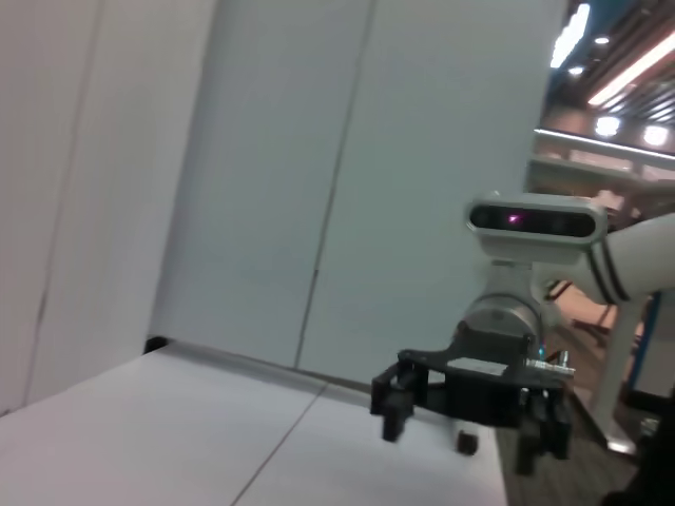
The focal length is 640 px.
farther from camera (the spot at (287,261) vs the spot at (127,413)) = spot at (287,261)
proximity winner the spot at (603,102) vs the spot at (69,369) = spot at (69,369)
depth reading for the spot at (179,341) (metres) = 1.52
camera range to the spot at (187,332) (metres) = 1.44
